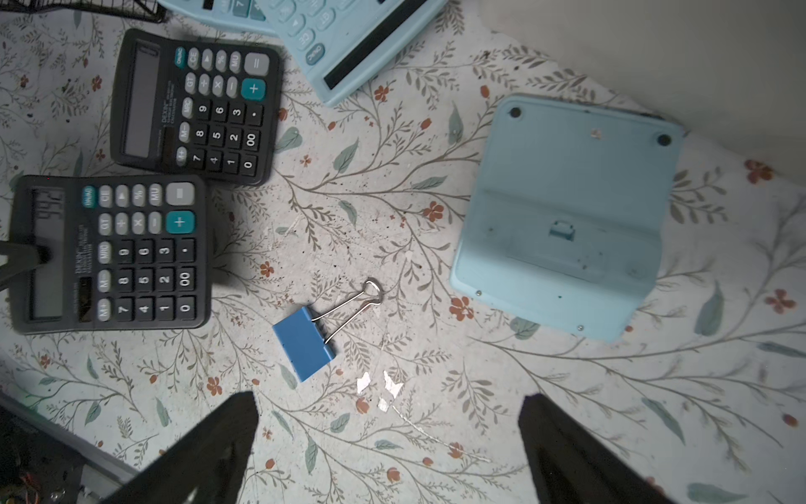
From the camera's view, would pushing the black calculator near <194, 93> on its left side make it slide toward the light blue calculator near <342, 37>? yes
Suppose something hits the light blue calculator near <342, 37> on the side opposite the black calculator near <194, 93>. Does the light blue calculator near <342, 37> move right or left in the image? left
